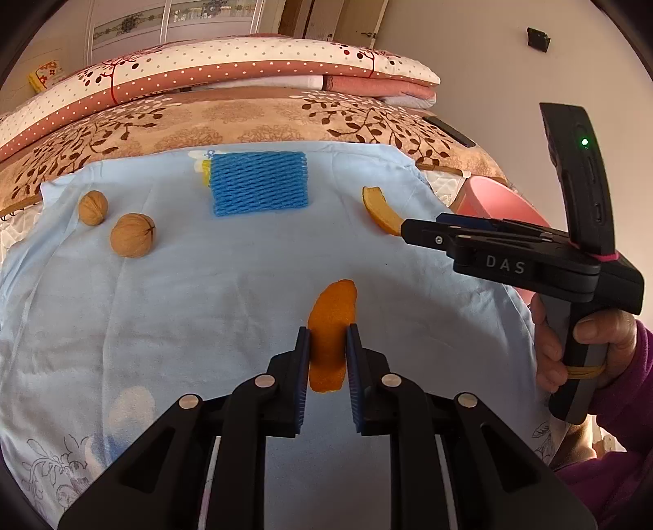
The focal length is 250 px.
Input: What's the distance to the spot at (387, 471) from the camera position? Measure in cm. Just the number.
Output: 10.4
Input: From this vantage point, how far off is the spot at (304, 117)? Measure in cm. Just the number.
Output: 36.9
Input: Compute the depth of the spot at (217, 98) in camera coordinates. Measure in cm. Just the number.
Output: 36.7
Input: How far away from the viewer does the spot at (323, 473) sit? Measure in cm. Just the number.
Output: 9.9
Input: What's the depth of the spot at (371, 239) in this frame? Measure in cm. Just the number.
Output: 22.5
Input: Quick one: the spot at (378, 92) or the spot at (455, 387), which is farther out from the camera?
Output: spot at (378, 92)
